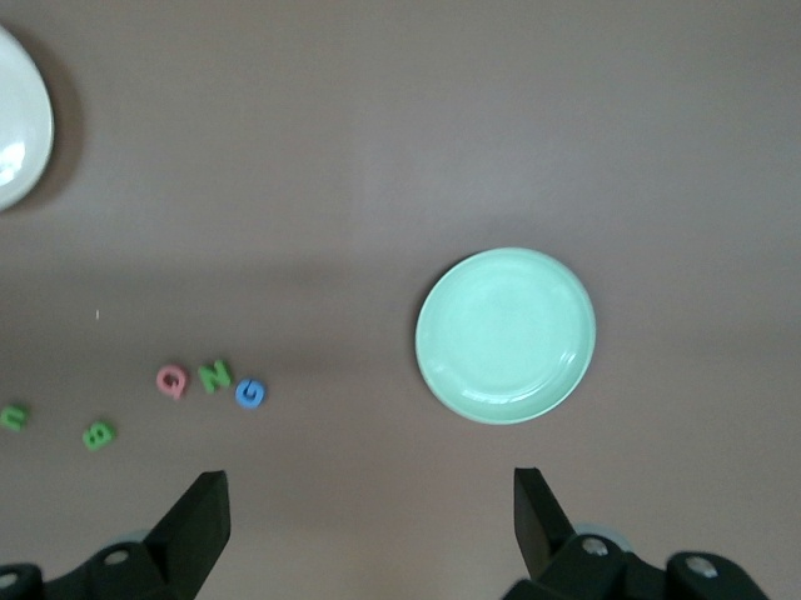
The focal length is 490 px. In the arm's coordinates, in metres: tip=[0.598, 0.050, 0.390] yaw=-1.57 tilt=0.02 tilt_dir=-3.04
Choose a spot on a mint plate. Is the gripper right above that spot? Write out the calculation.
Mint plate: pixel (506, 335)
Going straight down, the gripper lands at: (390, 308)
Error right in the picture ≈ 0.133 m
Error up in the picture ≈ -0.033 m
Picture right, in the arm's axes = (cos(yaw), sin(yaw)) = (cos(-1.57), sin(-1.57)) = (0.001, -1.000)
Picture up, in the arm's axes = (-sin(yaw), cos(yaw)) = (1.000, 0.001)
Move = error right × picture right + error up × picture up = 0.133 × (0.001, -1.000) + (-0.033) × (1.000, 0.001) = (-0.033, -0.133) m
New position = tip + move = (0.598, 0.050) + (-0.033, -0.133) = (0.565, -0.083) m
Distance to move = √((-0.033)² + (-0.133)²) = 0.137 m
Lined up (within 0.02 m)? 0.137 ≥ 0.02, so no
